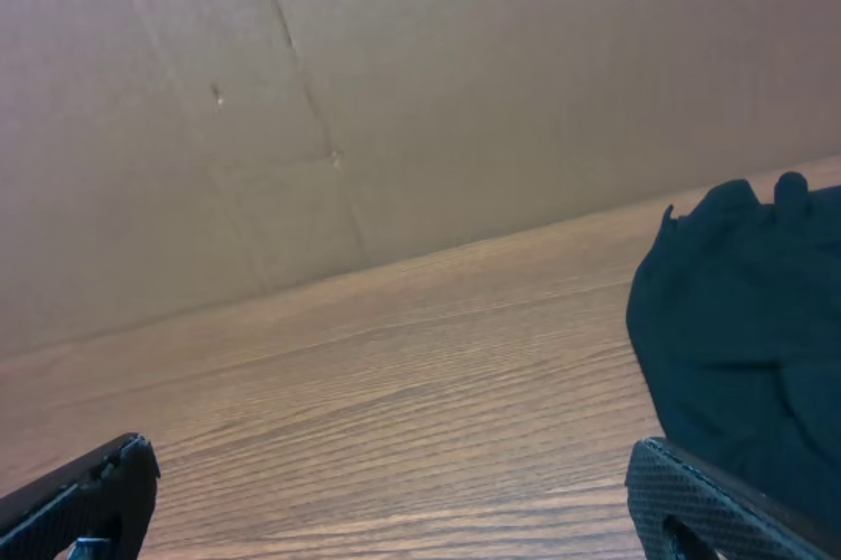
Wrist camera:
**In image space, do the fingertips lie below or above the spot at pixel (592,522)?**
above

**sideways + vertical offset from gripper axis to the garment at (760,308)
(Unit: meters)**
0.271 meters to the right, 0.103 meters down

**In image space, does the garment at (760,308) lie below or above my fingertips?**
above

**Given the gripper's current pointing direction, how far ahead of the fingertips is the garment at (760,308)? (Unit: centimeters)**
25.7 centimeters

